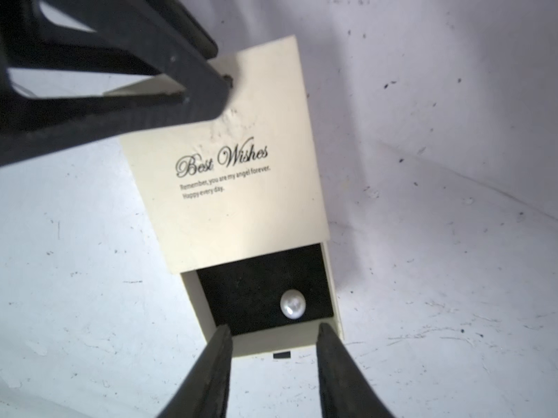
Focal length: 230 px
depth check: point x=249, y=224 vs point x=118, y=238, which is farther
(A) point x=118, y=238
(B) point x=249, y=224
(A)

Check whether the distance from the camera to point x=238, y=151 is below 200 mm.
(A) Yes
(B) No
(A)

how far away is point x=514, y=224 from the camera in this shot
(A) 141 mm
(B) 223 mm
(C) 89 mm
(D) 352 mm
(A)

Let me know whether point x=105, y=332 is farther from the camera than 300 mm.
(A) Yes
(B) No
(B)

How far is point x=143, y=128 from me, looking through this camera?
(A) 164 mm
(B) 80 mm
(B)

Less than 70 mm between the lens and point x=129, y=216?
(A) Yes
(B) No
(B)

